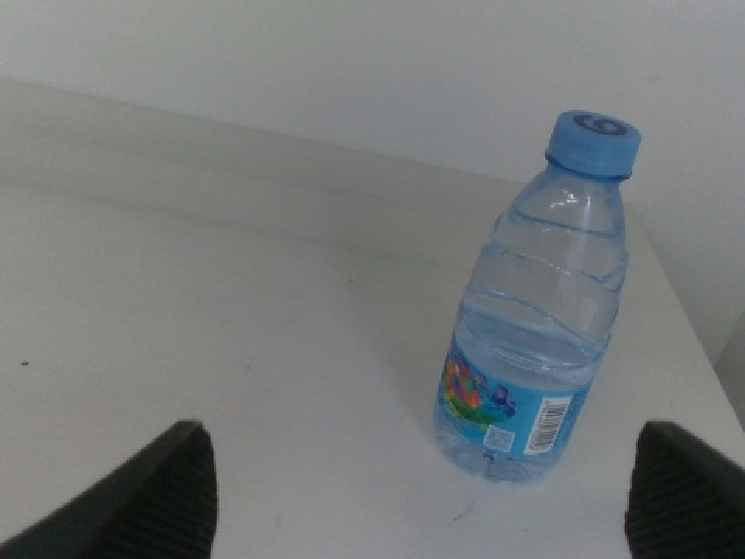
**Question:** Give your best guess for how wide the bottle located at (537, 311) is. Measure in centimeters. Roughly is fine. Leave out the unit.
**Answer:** 6

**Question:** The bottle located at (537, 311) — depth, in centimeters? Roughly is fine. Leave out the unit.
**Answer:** 27

